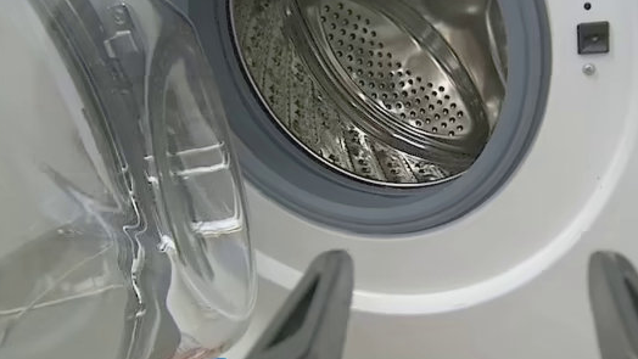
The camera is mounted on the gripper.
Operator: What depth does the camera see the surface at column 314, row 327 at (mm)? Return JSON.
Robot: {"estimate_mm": 93}
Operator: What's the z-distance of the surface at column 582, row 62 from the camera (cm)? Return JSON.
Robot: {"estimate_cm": 41.6}
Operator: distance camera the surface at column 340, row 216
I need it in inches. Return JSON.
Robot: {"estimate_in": 23.0}
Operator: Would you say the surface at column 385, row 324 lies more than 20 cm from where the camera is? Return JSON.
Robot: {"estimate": true}
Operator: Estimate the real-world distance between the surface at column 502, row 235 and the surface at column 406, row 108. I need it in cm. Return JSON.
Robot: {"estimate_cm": 43.6}
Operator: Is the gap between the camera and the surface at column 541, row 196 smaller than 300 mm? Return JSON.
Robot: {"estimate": false}
